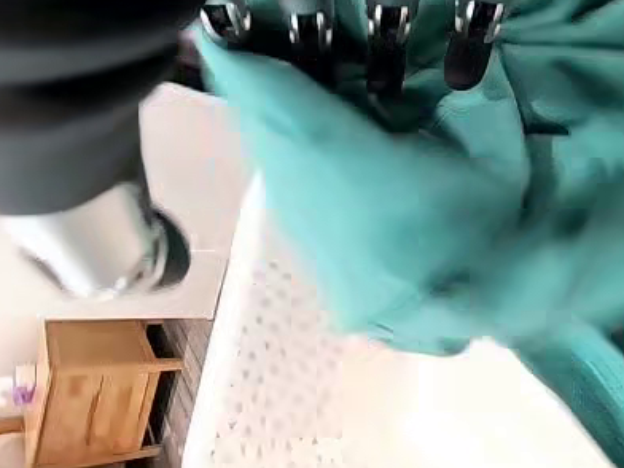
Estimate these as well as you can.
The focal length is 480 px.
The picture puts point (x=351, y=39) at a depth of 14.3 cm.
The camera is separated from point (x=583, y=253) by 14.1 cm.
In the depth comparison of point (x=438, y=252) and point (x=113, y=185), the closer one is point (x=113, y=185).
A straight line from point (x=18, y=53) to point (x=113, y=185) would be 3.9 cm long.
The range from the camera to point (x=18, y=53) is 5.4 cm.
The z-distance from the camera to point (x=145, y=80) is 6.8 cm.
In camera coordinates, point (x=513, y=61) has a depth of 15.8 cm.
